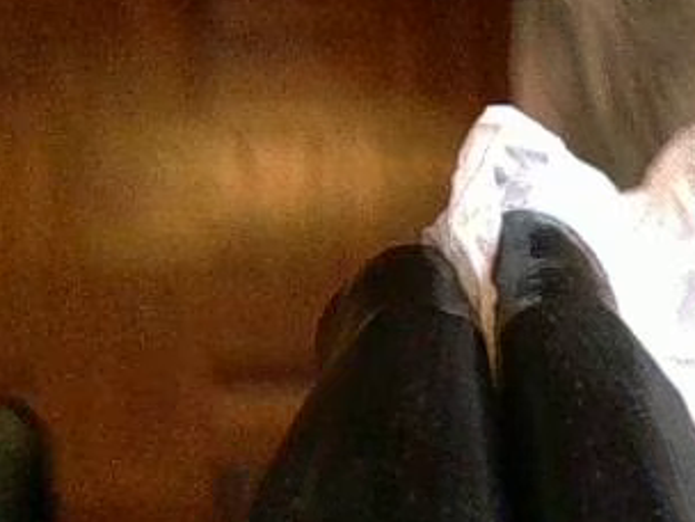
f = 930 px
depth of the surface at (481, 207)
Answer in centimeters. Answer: 10.1
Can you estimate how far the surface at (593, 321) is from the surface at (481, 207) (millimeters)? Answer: 31
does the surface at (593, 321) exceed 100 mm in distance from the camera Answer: no
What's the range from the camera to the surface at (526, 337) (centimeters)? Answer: 7.1
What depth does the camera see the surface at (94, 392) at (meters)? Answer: 0.683
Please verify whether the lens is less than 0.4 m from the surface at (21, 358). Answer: no
